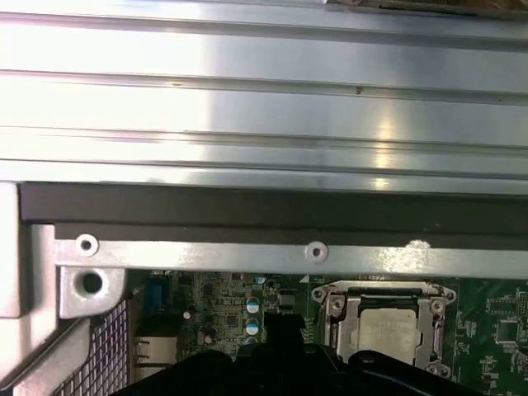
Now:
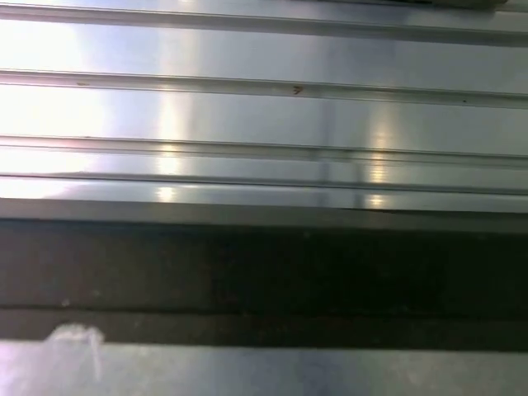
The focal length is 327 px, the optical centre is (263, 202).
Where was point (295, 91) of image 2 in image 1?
[357, 92]
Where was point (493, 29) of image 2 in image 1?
out of view
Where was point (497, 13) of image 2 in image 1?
out of view
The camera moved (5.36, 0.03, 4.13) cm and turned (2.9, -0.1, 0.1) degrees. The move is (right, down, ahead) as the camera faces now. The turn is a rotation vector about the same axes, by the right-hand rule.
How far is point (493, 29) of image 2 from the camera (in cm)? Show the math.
Match in image 1: out of view, so can't triangulate
Depth by eye ≈ 21.2 cm
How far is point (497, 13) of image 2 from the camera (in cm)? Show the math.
Match in image 1: out of view, so can't triangulate
Depth by eye ≈ 21.1 cm
